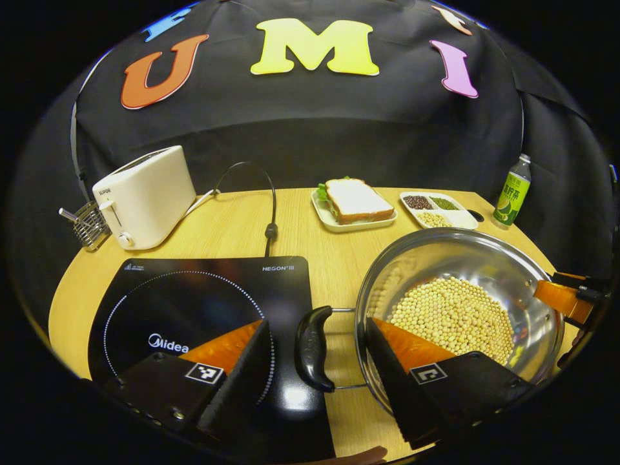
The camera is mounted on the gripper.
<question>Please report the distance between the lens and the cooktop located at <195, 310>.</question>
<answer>16.6 centimeters.</answer>
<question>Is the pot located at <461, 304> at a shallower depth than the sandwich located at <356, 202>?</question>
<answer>Yes.</answer>
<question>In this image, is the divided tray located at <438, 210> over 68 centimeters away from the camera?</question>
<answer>No.</answer>
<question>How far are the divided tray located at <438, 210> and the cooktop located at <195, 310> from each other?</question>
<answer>43.6 centimeters.</answer>
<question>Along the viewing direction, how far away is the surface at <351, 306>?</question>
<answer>22.4 centimeters.</answer>
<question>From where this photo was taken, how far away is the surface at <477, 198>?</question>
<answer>46.1 centimeters.</answer>
